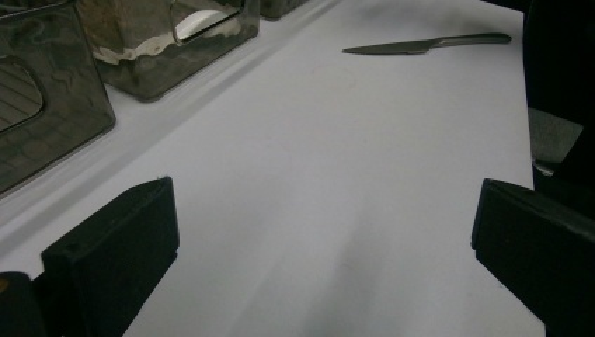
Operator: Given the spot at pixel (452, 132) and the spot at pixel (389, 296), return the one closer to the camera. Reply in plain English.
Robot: The spot at pixel (389, 296) is nearer the lens.
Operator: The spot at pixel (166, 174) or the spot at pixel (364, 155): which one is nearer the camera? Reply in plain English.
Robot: Should be the spot at pixel (166, 174).
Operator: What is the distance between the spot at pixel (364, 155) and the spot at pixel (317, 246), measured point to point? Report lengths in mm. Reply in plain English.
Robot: Around 79 mm, point to point.
